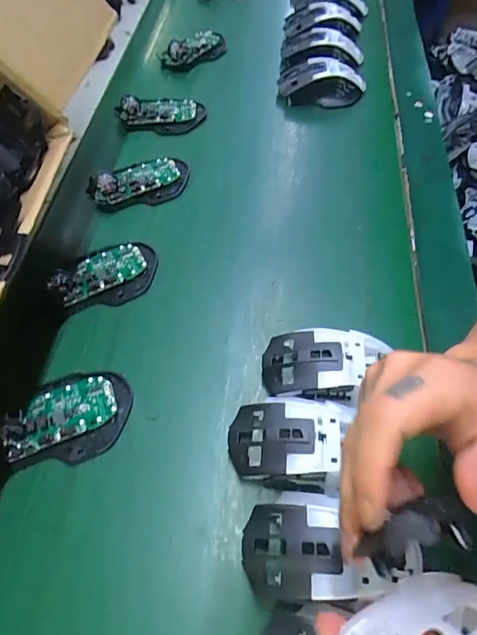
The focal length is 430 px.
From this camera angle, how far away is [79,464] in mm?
336

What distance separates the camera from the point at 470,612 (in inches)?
6.37

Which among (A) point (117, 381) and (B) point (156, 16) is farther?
(B) point (156, 16)

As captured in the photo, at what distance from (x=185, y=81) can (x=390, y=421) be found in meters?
0.60

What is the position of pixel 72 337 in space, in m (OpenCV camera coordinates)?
(-0.151, 0.018, 0.391)

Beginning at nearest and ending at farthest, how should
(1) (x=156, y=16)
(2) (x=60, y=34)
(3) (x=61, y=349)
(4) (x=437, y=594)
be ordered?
1. (4) (x=437, y=594)
2. (3) (x=61, y=349)
3. (2) (x=60, y=34)
4. (1) (x=156, y=16)

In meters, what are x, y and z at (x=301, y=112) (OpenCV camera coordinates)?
(0.084, -0.272, 0.571)

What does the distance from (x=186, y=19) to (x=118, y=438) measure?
79.7 cm

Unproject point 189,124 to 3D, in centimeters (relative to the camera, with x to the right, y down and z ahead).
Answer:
(-6.4, -25.1, 56.1)

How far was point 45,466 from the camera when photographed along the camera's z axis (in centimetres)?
33.4

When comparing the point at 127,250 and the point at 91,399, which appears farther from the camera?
the point at 127,250

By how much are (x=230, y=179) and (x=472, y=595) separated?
0.45m

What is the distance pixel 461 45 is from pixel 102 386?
2.932ft

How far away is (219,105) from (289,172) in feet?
0.54

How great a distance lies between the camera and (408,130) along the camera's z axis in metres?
0.53

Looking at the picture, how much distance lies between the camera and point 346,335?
14.01 inches

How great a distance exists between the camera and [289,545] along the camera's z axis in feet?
0.90

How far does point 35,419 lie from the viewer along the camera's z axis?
345 millimetres

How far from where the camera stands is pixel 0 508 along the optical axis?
0.32 metres

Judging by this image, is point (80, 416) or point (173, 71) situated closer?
point (80, 416)

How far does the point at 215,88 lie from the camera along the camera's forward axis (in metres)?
0.61

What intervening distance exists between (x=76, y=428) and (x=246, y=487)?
14.1cm

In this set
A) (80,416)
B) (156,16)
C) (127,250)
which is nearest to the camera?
(80,416)
